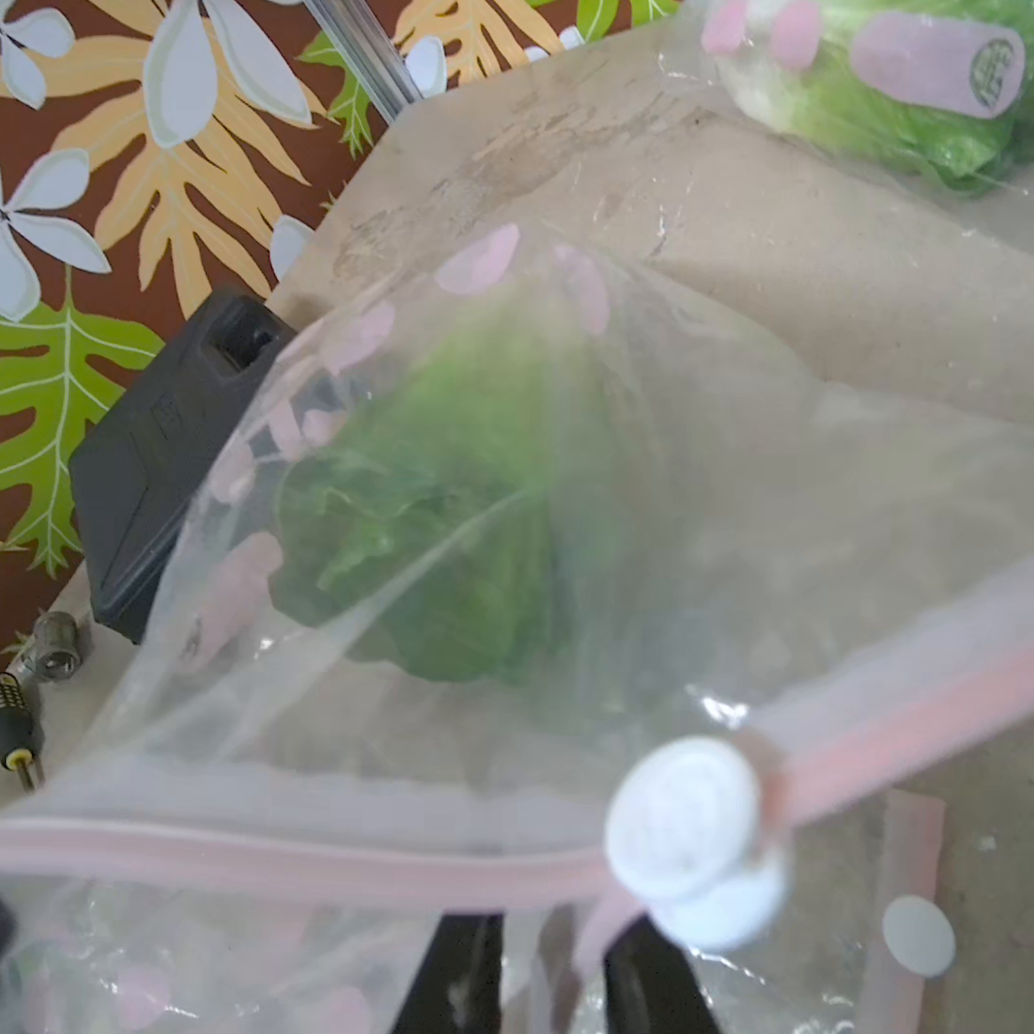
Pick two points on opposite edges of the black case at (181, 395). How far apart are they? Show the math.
Actual size ≈ 21.9 cm
Endpoints: (89, 581), (234, 291)
Size in pixels = √((234 − 89)² + (581 − 291)²) = 324 px
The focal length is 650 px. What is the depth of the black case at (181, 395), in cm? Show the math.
Distance from the camera = focal length × actual size / size in pixels = 650 × 21.9 / 324 = 43.9 cm
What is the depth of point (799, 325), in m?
0.288
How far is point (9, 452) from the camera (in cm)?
54.6
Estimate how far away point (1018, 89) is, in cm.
22.3
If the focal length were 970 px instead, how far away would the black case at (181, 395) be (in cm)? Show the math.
Distance from the camera = focal length × actual size / size in pixels = 970 × 21.9 / 324 = 65.6 cm
